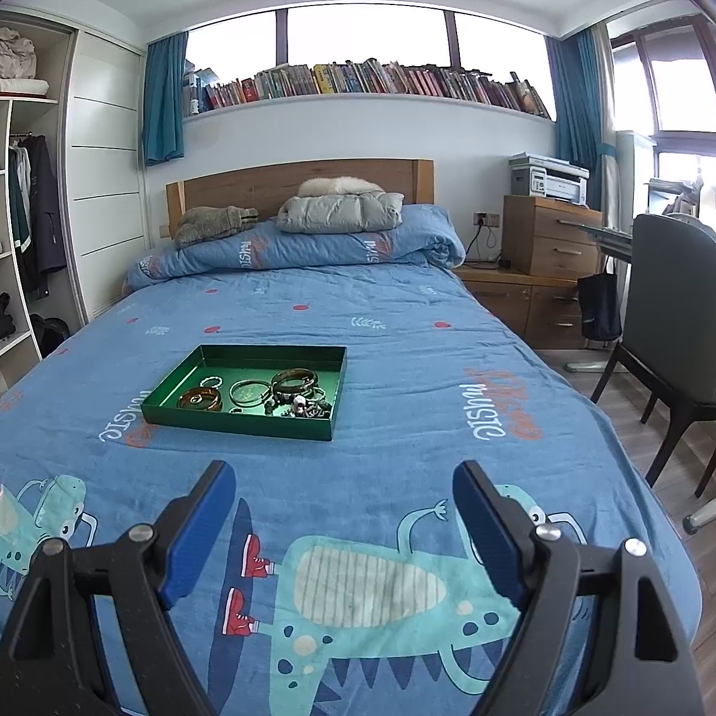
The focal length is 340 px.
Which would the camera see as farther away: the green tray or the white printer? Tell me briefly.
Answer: The more distant is the white printer.
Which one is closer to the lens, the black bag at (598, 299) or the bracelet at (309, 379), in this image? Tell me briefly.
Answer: Looks like the bracelet.
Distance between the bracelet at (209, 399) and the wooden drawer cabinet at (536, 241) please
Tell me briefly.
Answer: About 166.2cm apart.
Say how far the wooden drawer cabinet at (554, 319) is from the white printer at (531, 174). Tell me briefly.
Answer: They're about 80.5cm apart.
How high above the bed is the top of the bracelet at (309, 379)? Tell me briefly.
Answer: Its top is 1.9cm up.
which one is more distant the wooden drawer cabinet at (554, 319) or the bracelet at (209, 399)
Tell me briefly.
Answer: The farther one is the wooden drawer cabinet.
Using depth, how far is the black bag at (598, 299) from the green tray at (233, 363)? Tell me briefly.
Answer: Somewhere around 164.7cm.
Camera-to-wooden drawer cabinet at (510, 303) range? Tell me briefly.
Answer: I'd estimate 159.3cm.
